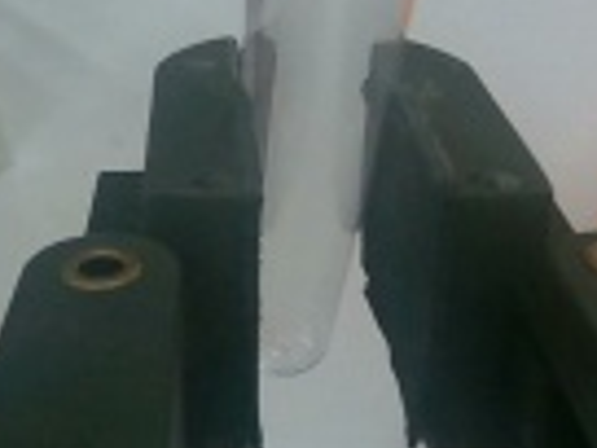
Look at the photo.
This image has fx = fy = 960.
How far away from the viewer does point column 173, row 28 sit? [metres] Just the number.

0.326

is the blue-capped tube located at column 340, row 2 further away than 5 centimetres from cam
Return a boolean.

true

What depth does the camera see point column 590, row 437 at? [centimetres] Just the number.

6.7

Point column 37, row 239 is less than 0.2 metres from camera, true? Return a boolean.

false

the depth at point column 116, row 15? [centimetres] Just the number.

33.3

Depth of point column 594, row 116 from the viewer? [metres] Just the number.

0.288

